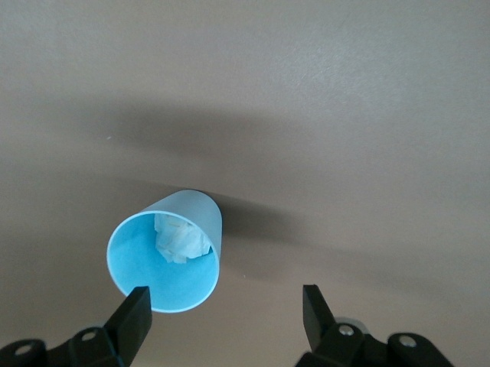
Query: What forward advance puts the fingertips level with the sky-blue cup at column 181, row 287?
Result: around 6.2 centimeters
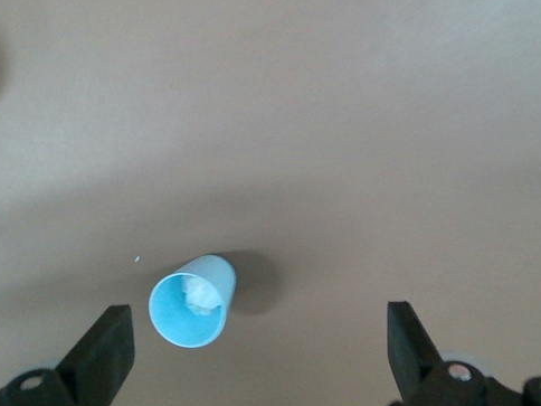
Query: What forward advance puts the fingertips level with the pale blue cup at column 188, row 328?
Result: around 25.2 centimeters
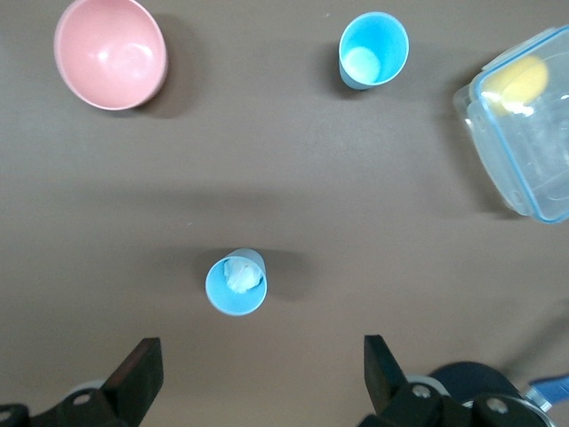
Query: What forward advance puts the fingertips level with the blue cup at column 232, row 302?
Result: around 28.4 centimeters
